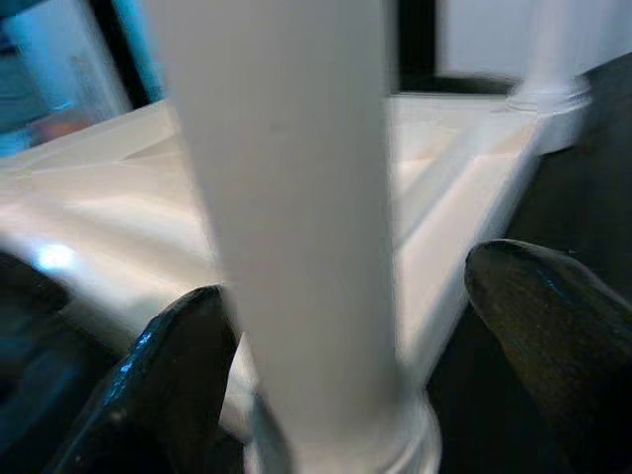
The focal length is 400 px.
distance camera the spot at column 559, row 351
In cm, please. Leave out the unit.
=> 6.8
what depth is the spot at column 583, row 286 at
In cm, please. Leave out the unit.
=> 6.8
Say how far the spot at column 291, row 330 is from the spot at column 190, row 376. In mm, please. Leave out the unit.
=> 20
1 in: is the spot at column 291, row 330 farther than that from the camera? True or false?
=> true
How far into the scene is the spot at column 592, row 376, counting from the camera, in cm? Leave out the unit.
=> 6.1
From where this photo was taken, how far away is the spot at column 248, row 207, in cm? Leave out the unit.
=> 6.2
